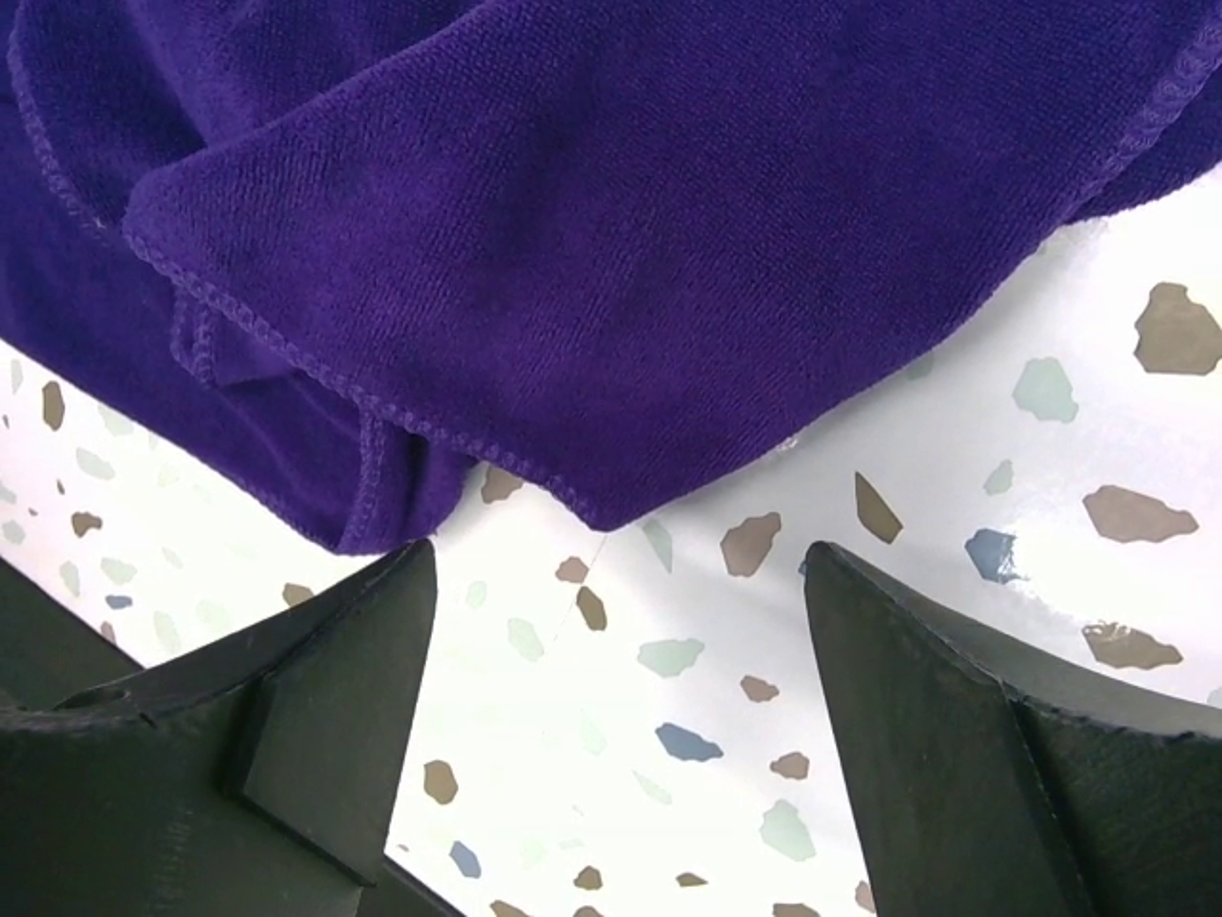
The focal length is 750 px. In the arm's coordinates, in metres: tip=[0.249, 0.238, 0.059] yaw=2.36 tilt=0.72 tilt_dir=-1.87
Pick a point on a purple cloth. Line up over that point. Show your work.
Purple cloth: pixel (587, 247)
Going straight down, the gripper lands at: (674, 511)
Error right in the image ≈ -0.011 m
Error up in the image ≈ 0.061 m
Image right, in the arm's axes = (cos(yaw), sin(yaw)) = (cos(2.36), sin(2.36)) = (-0.710, 0.704)
Image up, in the arm's axes = (-sin(yaw), cos(yaw)) = (-0.704, -0.710)
Move = error right * image right + error up * image up = -0.011 * (-0.710, 0.704) + 0.061 * (-0.704, -0.710) = (-0.035, -0.051) m
New position = tip + move = (0.249, 0.238) + (-0.035, -0.051) = (0.214, 0.187) m
Length of the move = sqrt((-0.035)^2 + (-0.051)^2) = 0.062 m
Lined up before the move (within 0.02 m)? 0.062 >= 0.02, so no
